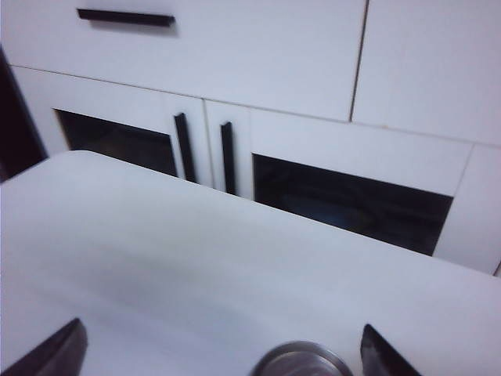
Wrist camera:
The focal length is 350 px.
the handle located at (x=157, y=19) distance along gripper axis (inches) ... 16.0
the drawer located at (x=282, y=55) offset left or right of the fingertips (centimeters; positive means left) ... -3.3
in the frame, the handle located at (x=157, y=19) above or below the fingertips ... above
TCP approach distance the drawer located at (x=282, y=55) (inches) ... 14.1
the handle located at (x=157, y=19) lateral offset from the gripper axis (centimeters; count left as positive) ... +11.7
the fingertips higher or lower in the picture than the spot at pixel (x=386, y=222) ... lower
